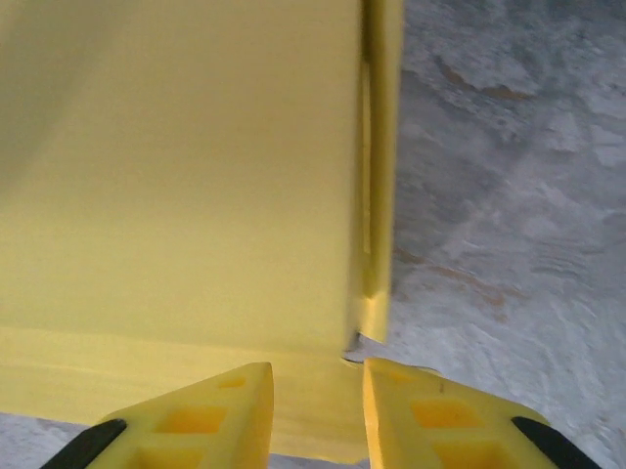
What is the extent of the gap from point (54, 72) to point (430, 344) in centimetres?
17.2

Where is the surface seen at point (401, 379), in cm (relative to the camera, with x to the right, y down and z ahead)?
(1.8, 3.0, 8.0)

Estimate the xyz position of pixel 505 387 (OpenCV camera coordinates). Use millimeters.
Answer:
(76, 61, 150)

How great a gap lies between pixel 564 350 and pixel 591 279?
0.095 ft

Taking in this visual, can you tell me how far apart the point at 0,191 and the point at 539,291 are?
0.203 m

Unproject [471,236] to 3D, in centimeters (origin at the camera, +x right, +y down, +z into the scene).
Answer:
(6.2, 0.1, 15.0)

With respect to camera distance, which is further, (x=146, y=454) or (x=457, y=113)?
(x=457, y=113)

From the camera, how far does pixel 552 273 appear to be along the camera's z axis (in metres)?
0.146

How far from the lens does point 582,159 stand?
0.143 metres

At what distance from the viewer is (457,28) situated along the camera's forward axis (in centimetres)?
14.7

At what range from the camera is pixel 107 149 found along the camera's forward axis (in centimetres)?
12.9

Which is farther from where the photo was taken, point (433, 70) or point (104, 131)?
point (433, 70)

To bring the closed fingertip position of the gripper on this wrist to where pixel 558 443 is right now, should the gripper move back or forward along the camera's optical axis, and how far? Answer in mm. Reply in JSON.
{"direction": "back", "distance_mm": 37}

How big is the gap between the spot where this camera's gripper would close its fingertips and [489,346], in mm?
90

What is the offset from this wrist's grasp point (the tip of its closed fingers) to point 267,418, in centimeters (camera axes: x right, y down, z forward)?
(-1.2, 0.7, -0.6)

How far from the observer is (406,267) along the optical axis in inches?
6.07

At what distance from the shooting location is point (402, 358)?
0.156 metres

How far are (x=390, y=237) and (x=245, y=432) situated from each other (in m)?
0.103

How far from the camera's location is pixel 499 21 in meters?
0.145

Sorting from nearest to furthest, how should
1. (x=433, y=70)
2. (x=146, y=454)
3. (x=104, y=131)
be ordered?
(x=146, y=454) → (x=104, y=131) → (x=433, y=70)

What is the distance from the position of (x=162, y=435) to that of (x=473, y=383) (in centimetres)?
13.0

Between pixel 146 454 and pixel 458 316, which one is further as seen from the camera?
pixel 458 316

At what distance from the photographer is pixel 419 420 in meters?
0.072

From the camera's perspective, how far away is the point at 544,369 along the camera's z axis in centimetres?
14.8

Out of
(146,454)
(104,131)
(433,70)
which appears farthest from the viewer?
(433,70)

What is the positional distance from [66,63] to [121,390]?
127mm

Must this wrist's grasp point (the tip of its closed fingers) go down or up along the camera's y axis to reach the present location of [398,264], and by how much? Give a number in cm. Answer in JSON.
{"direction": "up", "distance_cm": 2.4}
